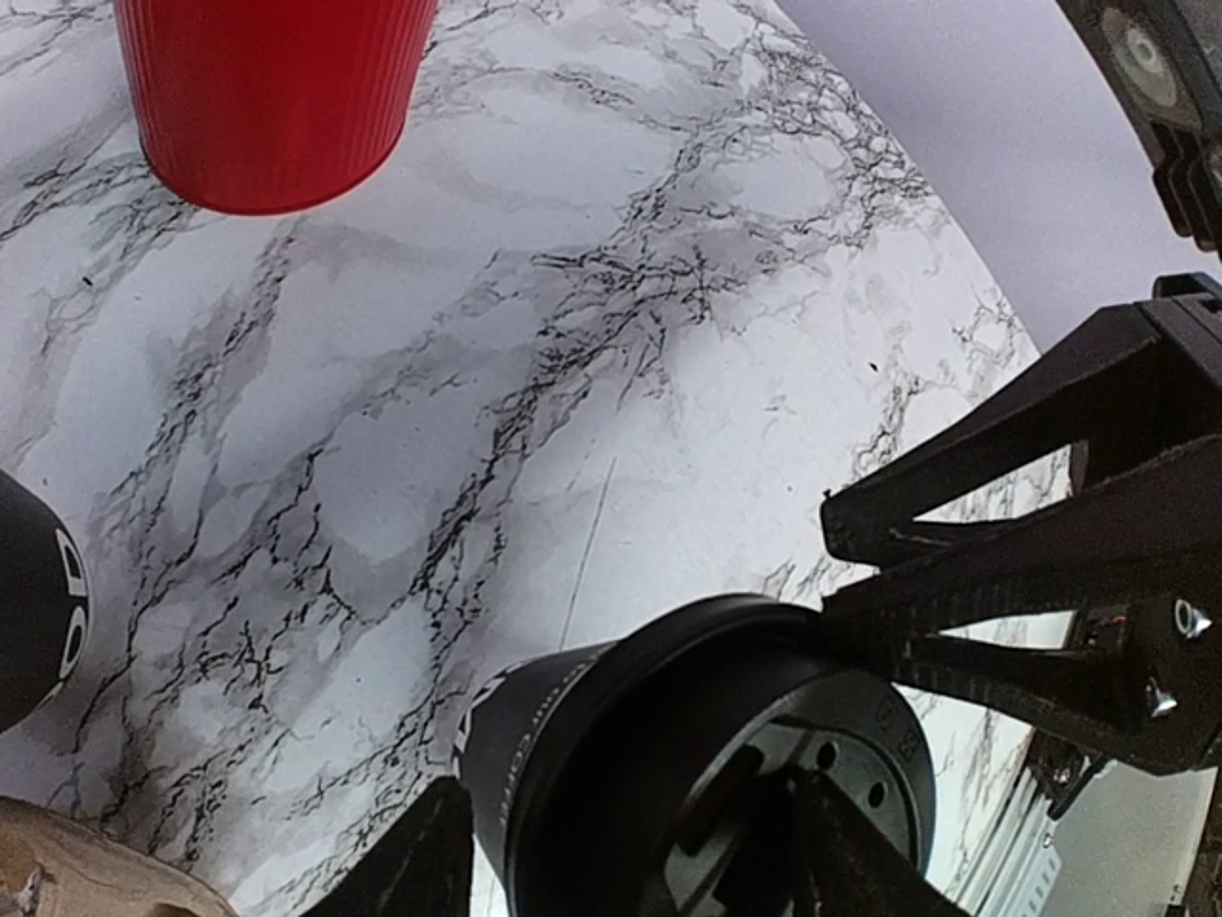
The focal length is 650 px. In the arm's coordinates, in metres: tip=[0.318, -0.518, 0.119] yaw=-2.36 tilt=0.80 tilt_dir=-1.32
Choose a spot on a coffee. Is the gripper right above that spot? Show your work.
Coffee: at (575, 767)
Spot straight below the gripper: (628, 807)
Offset right in the picture ≈ -0.011 m
Offset up in the picture ≈ 0.010 m
Picture right, in the arm's axes = (cos(yaw), sin(yaw)) = (cos(-2.36), sin(-2.36)) = (-0.710, -0.704)
Picture up, in the arm's axes = (-sin(yaw), cos(yaw)) = (0.704, -0.710)
Move = offset right * picture right + offset up * picture up = -0.011 * (-0.710, -0.704) + 0.010 * (0.704, -0.710) = (0.015, 0.001) m
Target = tip + move = (0.318, -0.518) + (0.015, 0.001) = (0.333, -0.517) m
Distance to move = sqrt(0.015^2 + 0.001^2) = 0.015 m
Lined up (within 0.02 m)? 0.015 < 0.02, so yes
